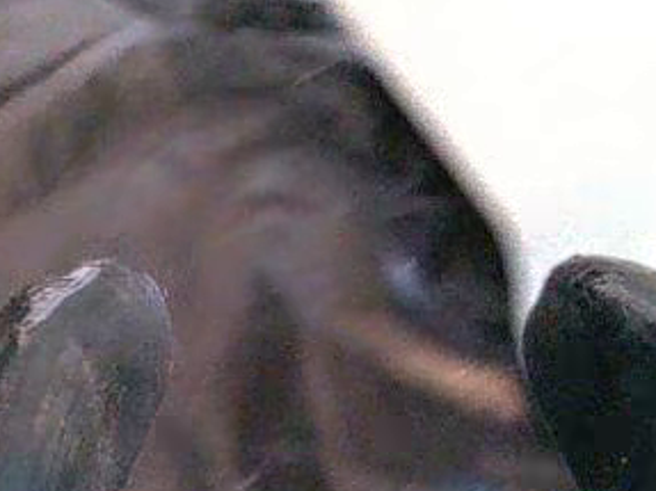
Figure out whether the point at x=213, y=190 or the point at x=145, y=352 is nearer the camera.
The point at x=145, y=352.
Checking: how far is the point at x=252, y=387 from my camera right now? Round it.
19 centimeters.
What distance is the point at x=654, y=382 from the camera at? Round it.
8 centimeters.
